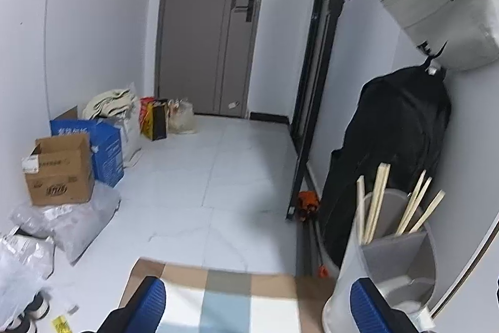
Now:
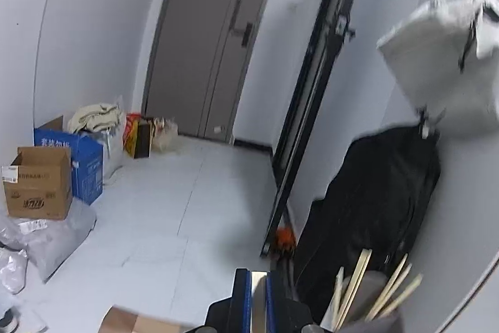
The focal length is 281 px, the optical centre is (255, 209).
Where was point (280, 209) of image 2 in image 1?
[301, 171]
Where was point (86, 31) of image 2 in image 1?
[89, 24]
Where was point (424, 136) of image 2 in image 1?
[431, 73]
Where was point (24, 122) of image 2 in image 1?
[39, 117]
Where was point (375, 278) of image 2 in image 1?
[398, 193]
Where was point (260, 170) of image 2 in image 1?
[279, 140]
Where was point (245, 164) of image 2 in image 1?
[263, 135]
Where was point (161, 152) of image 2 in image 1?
[178, 132]
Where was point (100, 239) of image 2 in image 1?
[126, 218]
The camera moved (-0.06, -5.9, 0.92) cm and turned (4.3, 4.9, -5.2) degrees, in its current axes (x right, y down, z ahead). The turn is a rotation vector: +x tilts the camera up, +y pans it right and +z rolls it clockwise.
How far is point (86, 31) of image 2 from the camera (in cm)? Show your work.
Match in image 1: (89, 24)
Lens distortion: too large to triangulate
Depth ≈ 104.4 cm
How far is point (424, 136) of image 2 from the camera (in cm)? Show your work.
Match in image 1: (431, 73)
Lens distortion: too large to triangulate
Depth ≈ 46.0 cm
